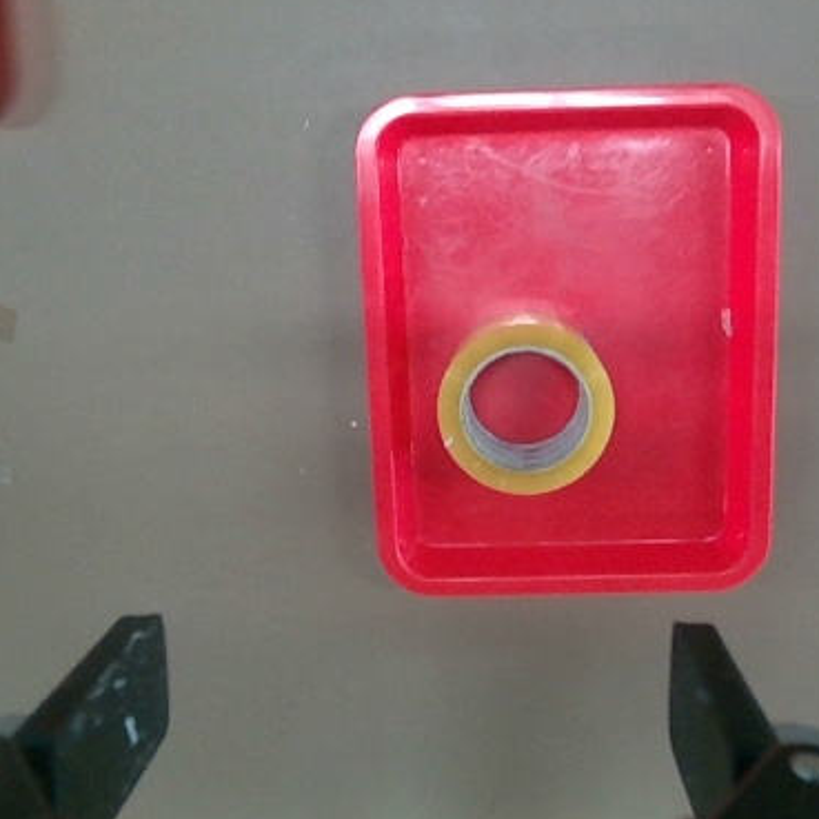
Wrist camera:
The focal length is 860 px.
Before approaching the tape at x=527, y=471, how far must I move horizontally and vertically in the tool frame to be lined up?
right 0.043 m, then down 0.076 m

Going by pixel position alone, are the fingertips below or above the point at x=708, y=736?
above

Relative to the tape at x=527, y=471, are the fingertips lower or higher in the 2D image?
lower

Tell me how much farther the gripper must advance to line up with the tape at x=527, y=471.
0.381 m

